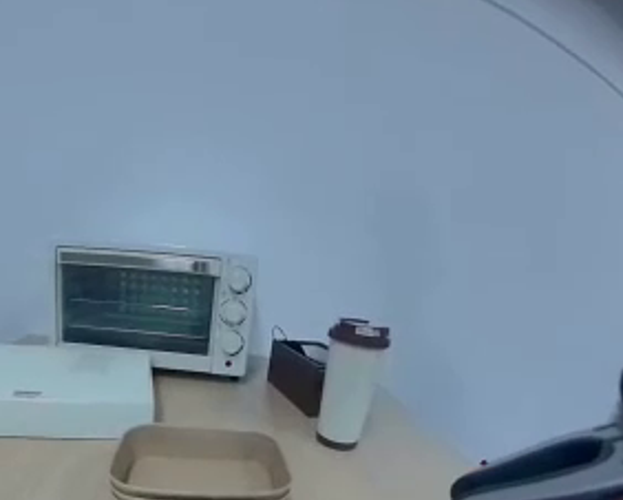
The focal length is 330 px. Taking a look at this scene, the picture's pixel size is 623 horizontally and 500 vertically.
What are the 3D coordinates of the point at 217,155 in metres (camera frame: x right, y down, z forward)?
(-0.242, -0.260, 0.901)

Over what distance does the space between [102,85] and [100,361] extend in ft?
2.62

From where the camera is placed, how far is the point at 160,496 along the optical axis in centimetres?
19.0

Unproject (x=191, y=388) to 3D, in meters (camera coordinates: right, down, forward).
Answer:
(-0.230, 0.260, 0.571)

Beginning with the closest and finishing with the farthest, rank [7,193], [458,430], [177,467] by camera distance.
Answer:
[177,467], [7,193], [458,430]

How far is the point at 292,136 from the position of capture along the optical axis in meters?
0.95

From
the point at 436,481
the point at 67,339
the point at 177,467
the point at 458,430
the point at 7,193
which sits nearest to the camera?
the point at 177,467

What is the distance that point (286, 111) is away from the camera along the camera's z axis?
0.95 metres

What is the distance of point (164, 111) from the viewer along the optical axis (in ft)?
2.87

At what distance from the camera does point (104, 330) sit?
0.58m

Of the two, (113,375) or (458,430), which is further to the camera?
(458,430)

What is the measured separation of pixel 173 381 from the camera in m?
0.59

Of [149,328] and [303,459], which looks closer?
[303,459]

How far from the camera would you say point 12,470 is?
21.4 cm

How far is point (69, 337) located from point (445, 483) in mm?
736

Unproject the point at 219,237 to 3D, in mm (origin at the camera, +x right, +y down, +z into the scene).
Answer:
(-242, -39, 889)

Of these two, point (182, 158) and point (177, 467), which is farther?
point (182, 158)

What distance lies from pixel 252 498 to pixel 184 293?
1.544 ft

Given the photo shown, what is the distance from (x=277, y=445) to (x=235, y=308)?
359mm

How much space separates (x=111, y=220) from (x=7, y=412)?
0.64 metres

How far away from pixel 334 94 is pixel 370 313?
25.01 inches

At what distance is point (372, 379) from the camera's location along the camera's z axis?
0.45m

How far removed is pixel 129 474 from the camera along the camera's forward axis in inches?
9.80
